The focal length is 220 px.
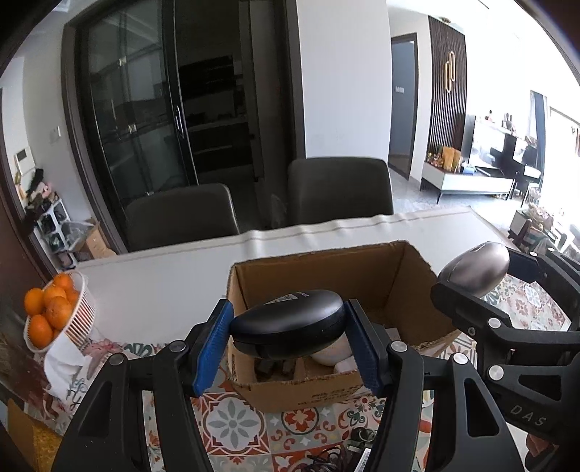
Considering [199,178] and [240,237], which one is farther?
[199,178]

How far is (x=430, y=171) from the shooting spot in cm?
212.3

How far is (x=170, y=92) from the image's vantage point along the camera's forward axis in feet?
3.131

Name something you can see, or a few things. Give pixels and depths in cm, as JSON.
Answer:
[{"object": "black oval case", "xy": [288, 329], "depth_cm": 9.2}, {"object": "patterned runner", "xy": [236, 425], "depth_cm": 22.7}, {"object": "open cardboard box", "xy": [363, 269], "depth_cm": 28.8}, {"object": "silver case", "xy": [475, 269], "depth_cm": 9.2}]

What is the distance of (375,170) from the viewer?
0.712 m

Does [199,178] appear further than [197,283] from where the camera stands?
Yes

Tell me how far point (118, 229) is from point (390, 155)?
396.6 centimetres

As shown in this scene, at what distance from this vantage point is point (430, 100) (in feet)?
5.721

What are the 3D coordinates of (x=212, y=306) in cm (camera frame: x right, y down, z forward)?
(-14.3, 11.3, 39.7)

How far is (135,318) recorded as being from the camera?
367 millimetres

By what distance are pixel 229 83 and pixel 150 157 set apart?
2039mm

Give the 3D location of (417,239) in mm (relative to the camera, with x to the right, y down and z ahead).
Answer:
(341, -21, 515)

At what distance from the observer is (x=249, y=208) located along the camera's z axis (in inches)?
84.46

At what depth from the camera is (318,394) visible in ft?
0.613

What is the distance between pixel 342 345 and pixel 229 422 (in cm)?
19.6

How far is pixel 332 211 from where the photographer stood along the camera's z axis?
74.1 cm

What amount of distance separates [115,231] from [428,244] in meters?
1.959

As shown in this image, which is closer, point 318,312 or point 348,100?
point 318,312
